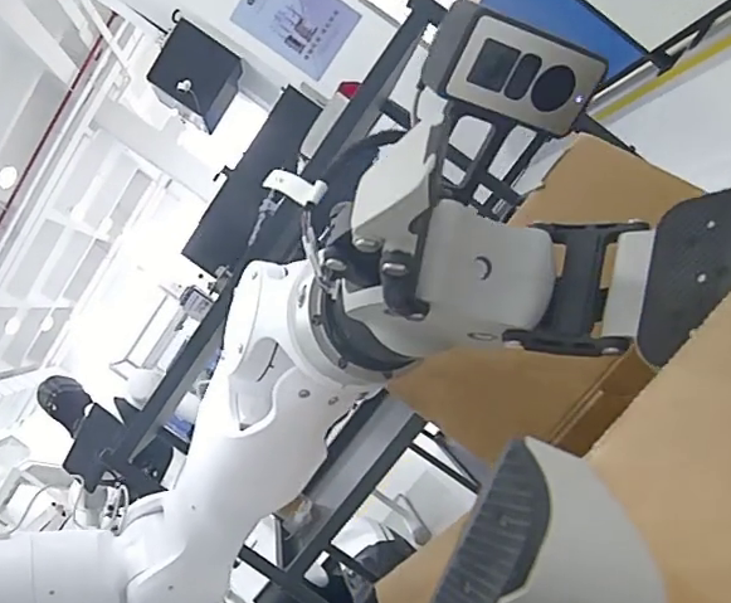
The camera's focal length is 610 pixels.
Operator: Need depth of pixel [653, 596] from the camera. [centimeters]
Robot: 8.6 centimeters
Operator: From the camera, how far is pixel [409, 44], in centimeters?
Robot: 93.5 centimeters
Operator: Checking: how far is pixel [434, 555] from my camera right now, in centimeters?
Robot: 43.3 centimeters
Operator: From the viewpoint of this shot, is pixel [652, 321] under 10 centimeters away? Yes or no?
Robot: no
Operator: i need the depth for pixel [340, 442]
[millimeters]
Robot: 1189 millimeters
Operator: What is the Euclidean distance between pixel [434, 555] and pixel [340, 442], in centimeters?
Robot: 76.9 centimeters
